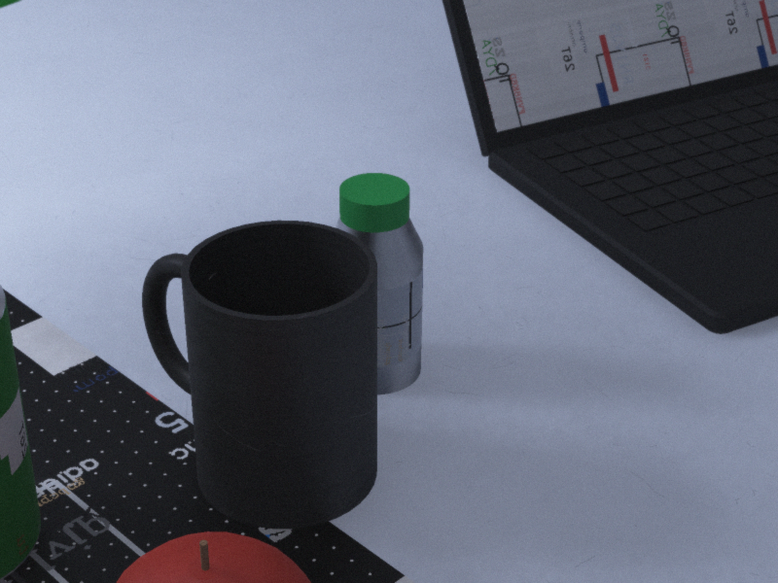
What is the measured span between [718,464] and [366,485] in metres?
0.148

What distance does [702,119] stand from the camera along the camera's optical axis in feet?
2.822

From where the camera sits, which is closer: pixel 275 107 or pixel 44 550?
pixel 44 550

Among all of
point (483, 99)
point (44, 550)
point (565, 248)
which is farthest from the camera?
point (483, 99)

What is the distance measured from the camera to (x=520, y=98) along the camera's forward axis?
2.728ft

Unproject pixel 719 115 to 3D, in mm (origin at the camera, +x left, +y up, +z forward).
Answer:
(-200, 107, 865)

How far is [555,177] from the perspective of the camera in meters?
0.794

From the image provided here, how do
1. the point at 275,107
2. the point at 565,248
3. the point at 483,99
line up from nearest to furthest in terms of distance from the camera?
1. the point at 565,248
2. the point at 483,99
3. the point at 275,107

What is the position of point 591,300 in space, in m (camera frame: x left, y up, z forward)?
(-0.100, -0.005, 0.706)

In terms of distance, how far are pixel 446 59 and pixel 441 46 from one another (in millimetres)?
25

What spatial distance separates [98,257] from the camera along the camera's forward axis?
740 millimetres

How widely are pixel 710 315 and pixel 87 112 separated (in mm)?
422

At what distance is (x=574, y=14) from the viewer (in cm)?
85.0

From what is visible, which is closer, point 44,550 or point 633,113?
point 44,550

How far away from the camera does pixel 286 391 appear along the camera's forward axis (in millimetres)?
524

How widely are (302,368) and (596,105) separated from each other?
1.287ft

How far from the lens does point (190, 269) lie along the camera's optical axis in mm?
541

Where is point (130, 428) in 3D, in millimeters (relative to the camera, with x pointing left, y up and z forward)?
(111, -59, 614)

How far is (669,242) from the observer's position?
732mm

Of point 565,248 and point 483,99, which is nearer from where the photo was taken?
point 565,248

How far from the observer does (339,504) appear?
56.2 cm

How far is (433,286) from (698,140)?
0.215 meters

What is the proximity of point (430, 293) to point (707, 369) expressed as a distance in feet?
0.464
